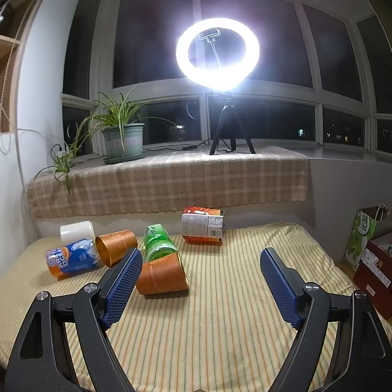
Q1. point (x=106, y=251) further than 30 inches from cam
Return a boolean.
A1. False

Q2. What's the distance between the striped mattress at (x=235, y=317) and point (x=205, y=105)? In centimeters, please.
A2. 114.1 centimeters

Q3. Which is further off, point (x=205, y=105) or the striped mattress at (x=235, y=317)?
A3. Point (x=205, y=105), by depth.

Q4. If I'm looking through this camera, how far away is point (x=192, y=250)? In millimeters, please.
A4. Looks like 412 millimeters.

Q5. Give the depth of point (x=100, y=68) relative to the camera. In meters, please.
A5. Point (x=100, y=68) sits about 0.934 meters away.

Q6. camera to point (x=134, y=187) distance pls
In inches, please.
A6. Roughly 18.3 inches.

